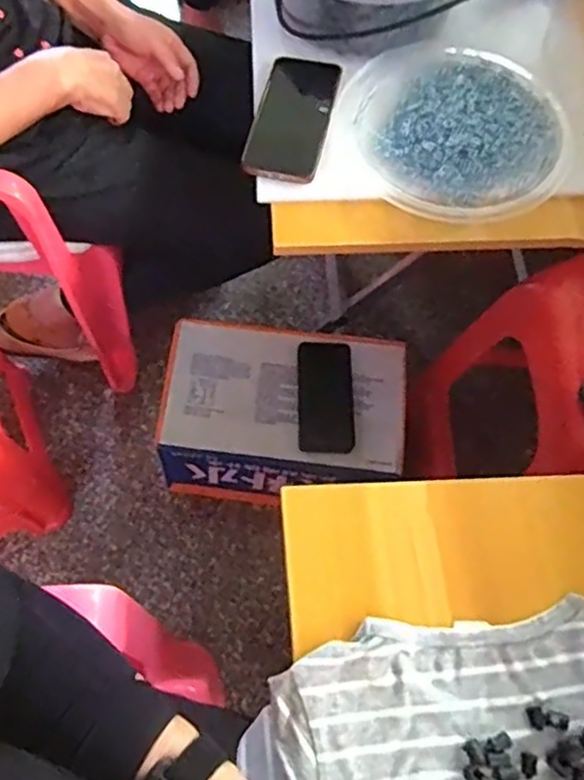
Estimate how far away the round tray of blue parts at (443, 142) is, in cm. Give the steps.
Opposite edges: (351, 131), (569, 131)
True span ≈ 22.5 cm
Span in pixels = 569 - 351 = 218 px
Focal length ≈ 660 px
Distance from the camera = focal length * true span / span in pixels = 660 * 22.5 / 218 = 68.1 cm
